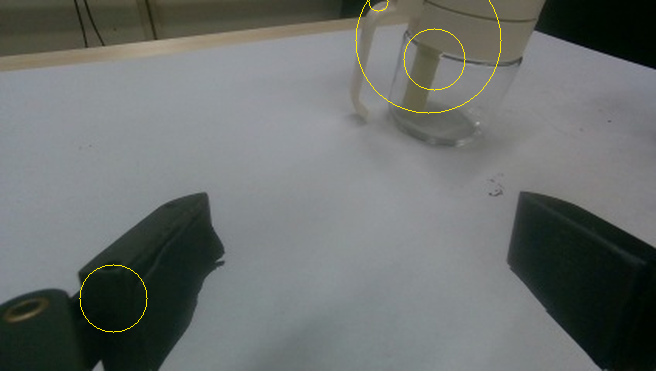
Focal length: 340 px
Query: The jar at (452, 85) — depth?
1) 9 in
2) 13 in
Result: 1
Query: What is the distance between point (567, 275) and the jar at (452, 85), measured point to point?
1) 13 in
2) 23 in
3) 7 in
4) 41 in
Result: 3
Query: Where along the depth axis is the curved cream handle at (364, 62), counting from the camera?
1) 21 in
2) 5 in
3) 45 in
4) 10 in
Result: 4
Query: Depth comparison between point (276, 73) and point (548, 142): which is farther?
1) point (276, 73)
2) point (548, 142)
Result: 1
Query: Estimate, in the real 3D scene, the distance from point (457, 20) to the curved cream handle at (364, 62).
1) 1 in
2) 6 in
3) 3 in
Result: 3
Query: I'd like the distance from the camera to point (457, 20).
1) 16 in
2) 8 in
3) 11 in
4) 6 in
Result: 2
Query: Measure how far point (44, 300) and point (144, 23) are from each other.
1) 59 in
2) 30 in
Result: 1
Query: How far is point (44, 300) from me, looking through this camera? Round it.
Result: 2 in
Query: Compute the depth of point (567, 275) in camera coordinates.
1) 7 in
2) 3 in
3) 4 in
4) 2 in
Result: 2
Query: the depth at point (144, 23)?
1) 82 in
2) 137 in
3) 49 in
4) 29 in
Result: 3
